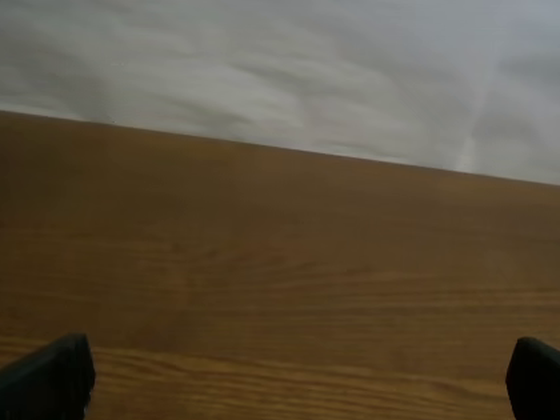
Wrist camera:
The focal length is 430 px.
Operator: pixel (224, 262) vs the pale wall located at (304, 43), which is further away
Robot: The farther one is the pale wall located at (304, 43).
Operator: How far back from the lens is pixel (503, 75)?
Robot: About 57.6 cm.
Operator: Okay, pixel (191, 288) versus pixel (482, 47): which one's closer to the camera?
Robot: Pretty sure it's pixel (191, 288).
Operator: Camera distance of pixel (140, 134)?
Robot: 63.0 cm from the camera.
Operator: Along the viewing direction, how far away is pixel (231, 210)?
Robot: The camera is 48.3 cm from pixel (231, 210).
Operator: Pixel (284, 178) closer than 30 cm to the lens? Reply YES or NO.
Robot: NO
